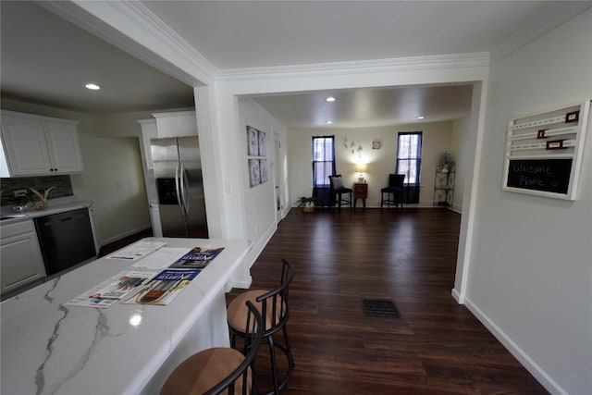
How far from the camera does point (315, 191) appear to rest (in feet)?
22.3

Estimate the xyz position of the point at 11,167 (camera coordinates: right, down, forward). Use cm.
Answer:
(-345, -36, 265)

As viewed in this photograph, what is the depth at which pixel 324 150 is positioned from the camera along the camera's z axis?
668 cm

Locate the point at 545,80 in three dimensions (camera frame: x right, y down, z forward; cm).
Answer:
(163, -76, 143)

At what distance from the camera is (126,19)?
1.25 m

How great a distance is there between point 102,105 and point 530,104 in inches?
198

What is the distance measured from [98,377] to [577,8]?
2725mm

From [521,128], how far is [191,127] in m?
3.44

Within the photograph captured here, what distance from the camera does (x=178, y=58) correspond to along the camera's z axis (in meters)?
1.69

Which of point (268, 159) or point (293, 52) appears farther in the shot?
point (268, 159)

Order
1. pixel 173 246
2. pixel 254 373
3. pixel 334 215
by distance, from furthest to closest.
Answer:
pixel 334 215
pixel 173 246
pixel 254 373

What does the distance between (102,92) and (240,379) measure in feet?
11.5

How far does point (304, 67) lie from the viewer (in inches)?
82.6

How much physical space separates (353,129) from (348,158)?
2.86 feet

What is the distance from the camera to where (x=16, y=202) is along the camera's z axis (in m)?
2.82

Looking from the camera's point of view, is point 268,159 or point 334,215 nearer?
point 268,159

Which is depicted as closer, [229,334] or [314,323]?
[229,334]

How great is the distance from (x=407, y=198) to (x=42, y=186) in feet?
25.4

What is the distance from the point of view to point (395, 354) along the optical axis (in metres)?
1.70

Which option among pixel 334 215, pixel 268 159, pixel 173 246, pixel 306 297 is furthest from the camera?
pixel 334 215

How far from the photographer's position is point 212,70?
2131 mm

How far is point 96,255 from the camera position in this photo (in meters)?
3.46

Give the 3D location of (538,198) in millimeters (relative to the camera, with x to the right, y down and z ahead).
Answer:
(1644, 6, 1479)
